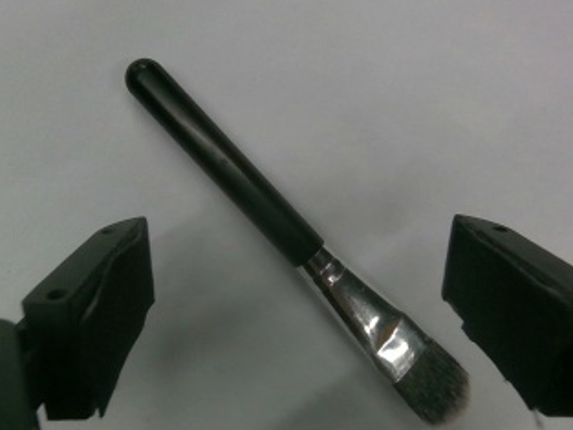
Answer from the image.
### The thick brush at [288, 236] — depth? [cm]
11

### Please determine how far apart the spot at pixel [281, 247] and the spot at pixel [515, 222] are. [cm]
8

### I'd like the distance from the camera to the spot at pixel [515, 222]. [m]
0.14

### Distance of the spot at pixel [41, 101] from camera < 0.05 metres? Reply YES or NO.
NO.

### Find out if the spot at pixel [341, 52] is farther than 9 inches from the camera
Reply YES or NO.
NO.

